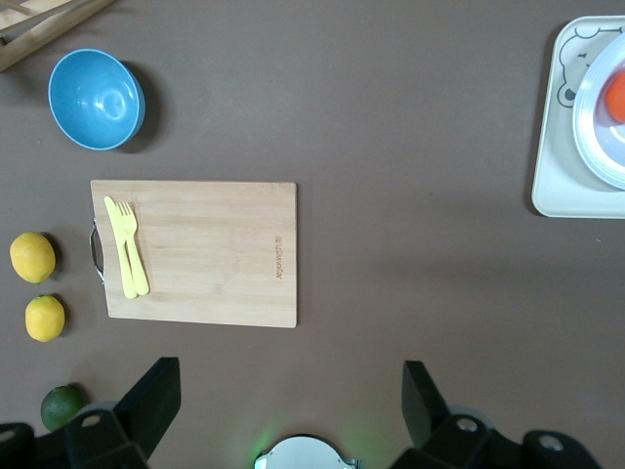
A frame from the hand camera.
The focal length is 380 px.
If the gripper fingers can only open to 30 inches, is the wooden cutting board at (218, 241) narrow enough to fit between them? Return a boolean.
Answer: true
Horizontally, relative to the blue bowl at (96, 98), is the wooden cutting board at (218, 241) left or right in the picture?
Answer: right
quick one: in the image, would the blue bowl at (96, 98) go down or up to get to the wooden cutting board at (218, 241)?
Answer: down
